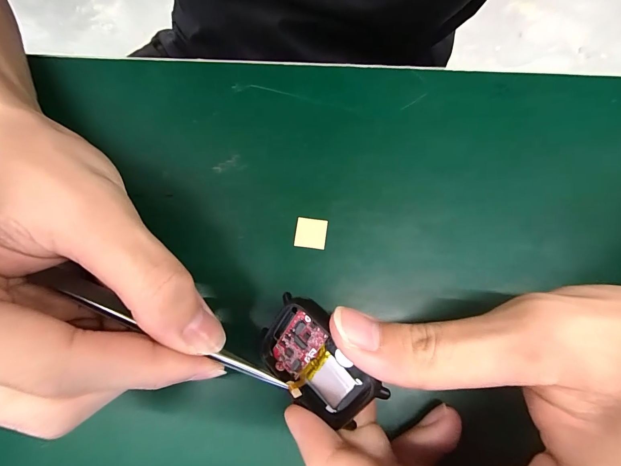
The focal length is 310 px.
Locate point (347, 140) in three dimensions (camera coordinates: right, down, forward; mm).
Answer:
(21, -53, 174)

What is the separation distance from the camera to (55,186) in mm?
98

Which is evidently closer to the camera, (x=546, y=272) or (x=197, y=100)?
(x=546, y=272)

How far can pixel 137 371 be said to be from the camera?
3.79 inches

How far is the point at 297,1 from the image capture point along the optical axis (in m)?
0.268

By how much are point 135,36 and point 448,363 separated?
1.639 m

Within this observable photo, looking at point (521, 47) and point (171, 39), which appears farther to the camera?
point (521, 47)

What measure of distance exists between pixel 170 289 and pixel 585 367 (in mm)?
122

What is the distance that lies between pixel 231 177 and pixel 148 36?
148.3 cm

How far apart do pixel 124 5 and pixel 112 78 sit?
1.484 meters

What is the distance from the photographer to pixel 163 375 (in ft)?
0.331

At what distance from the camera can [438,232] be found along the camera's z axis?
153mm

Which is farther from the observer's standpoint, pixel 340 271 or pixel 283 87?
pixel 283 87

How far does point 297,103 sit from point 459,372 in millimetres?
157

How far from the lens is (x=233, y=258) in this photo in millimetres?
153

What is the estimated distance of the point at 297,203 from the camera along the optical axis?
162 millimetres

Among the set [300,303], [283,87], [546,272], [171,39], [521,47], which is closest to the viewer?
[300,303]

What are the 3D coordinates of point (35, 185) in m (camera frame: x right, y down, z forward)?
(-0.088, -0.015, 0.097)

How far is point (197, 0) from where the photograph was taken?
13.44 inches

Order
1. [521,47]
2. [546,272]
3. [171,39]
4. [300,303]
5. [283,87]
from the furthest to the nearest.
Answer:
[521,47]
[171,39]
[283,87]
[546,272]
[300,303]

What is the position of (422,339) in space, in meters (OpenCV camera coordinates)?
(0.035, 0.033, 0.096)

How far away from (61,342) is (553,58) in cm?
158.7

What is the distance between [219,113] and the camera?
0.596ft
